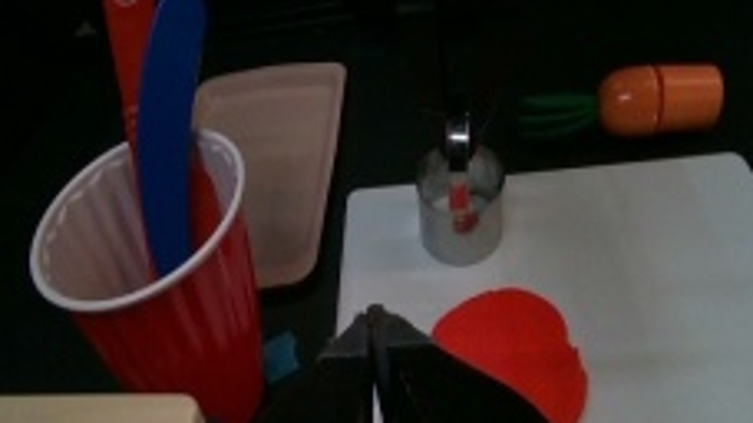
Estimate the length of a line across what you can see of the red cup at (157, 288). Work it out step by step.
True size ≈ 8.4 cm
Opposite edges: (51, 301), (251, 278)
Size in pixels = sqrt((251 - 51)^2 + (301 - 278)^2) = 201 px
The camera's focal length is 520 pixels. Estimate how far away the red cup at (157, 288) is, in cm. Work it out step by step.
Distance from the camera = focal length * true size / size in pixels = 520 * 8.4 / 201 = 21.7 cm
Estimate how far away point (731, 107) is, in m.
0.387
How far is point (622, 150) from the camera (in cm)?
37.9
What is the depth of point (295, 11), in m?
0.574
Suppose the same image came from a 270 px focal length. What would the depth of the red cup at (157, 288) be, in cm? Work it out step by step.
Distance from the camera = focal length * true size / size in pixels = 270 * 8.4 / 201 = 11.3 cm
